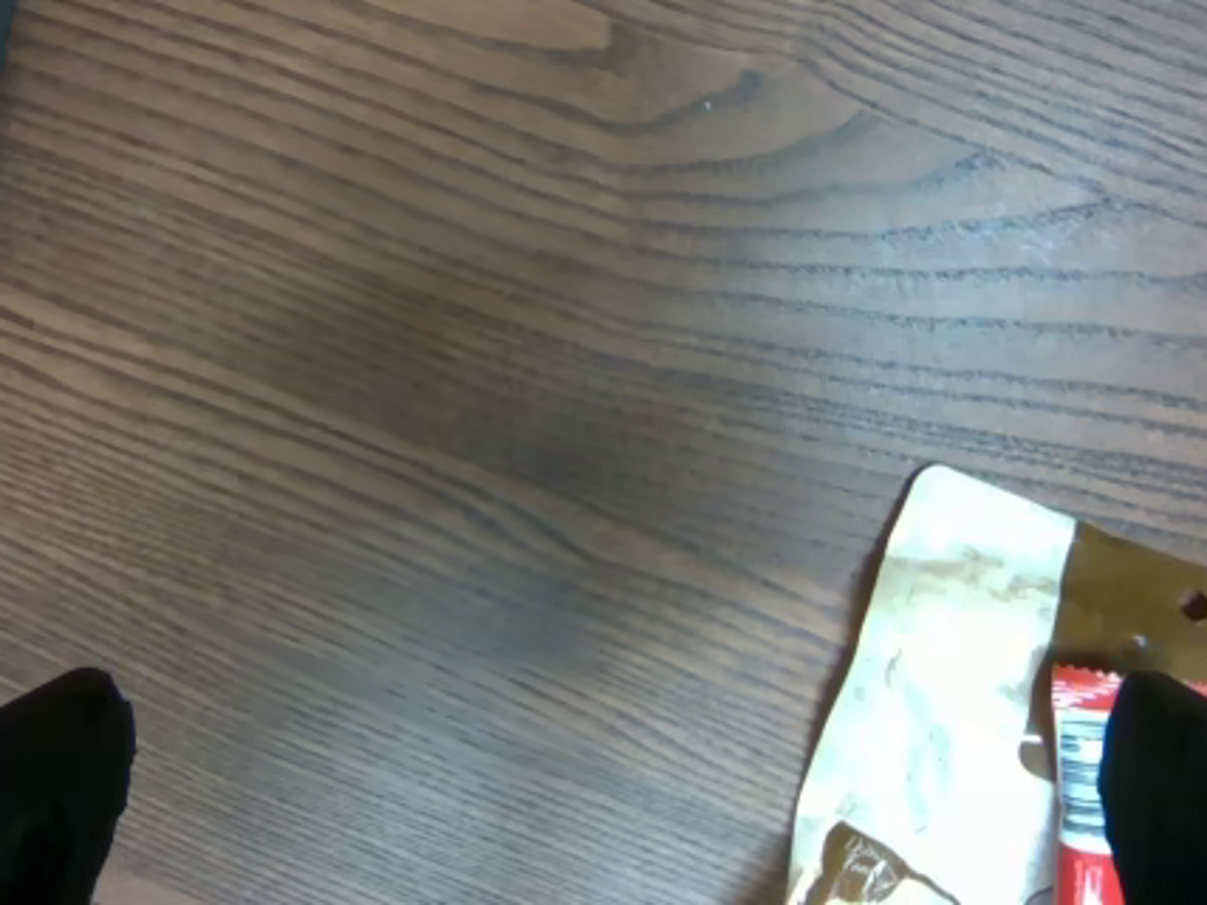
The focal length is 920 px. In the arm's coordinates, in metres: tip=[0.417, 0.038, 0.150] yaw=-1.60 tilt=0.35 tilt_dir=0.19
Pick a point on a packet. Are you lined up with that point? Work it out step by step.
Packet: at (1016, 592)
Spot straight below the gripper: (647, 459)
Offset right in the image: about 0.098 m
Offset up in the image: about -0.032 m
Image right, in the arm's axes = (cos(yaw), sin(yaw)) = (cos(-1.60), sin(-1.60)) = (-0.029, -1.000)
Image up, in the arm's axes = (-sin(yaw), cos(yaw)) = (1.000, -0.029)
Move = offset right * image right + offset up * image up = 0.098 * (-0.029, -1.000) + (-0.032) * (1.000, -0.029) = (-0.035, -0.097) m
Target = tip + move = (0.417, 0.038) + (-0.035, -0.097) = (0.382, -0.059) m
Length of the move = sqrt((-0.035)^2 + (-0.097)^2) = 0.103 m
Lined up (within 0.02 m)? 0.103 >= 0.02, so no
